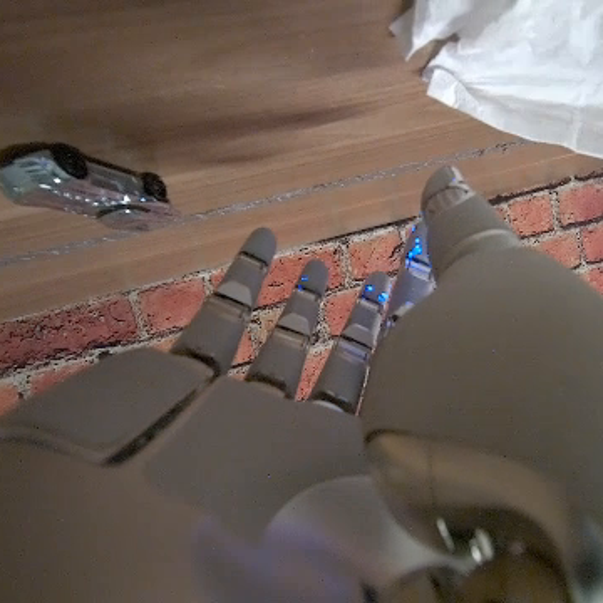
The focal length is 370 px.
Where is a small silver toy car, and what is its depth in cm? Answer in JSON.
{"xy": [47, 176], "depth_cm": 13.7}
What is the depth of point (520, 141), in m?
0.323
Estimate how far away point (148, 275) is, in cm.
44.3
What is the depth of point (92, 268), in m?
0.337
